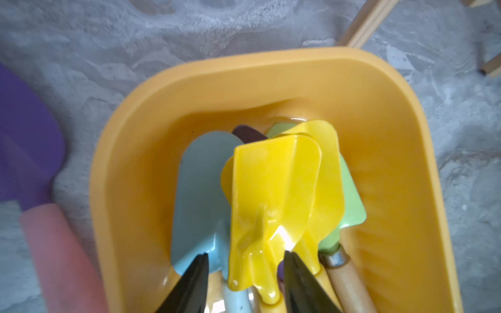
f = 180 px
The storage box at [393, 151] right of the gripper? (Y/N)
Y
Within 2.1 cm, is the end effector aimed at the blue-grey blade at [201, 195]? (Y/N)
N
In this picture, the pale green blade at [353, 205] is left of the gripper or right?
Right
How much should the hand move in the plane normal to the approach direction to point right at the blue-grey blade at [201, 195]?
2.5 cm left; 2.6 cm up
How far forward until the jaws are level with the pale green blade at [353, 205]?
4.3 cm
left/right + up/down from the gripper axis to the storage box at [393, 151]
9.3 cm right; 4.2 cm up
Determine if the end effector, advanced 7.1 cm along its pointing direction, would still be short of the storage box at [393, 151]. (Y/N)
N
